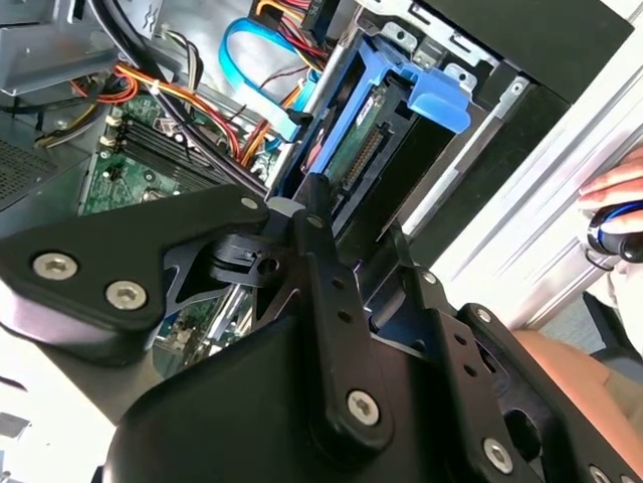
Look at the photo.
Query: Is pixel <28, 24> less than 40 cm from the camera? Return JSON.
Result: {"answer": true}
Query: please estimate depth for pixel <263, 340>
Measure in centimetres. Return JSON.
Result: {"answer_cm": 7.6}
Query: Which is further off, pixel <60, 112> or pixel <185, 132>? Return JSON.
Result: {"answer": "pixel <60, 112>"}
Query: Please give distance of pixel <28, 24> from pixel <60, 112>. Measure in centimetres. Return JSON.
Result: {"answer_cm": 16.9}
Query: what depth is pixel <595, 289> at
Measure in centimetres. Return JSON.
Result: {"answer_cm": 68.8}
Query: Please estimate how far pixel <48, 258> lies from pixel <595, 289>. Measure in centimetres. Return JSON.
Result: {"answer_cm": 81.9}
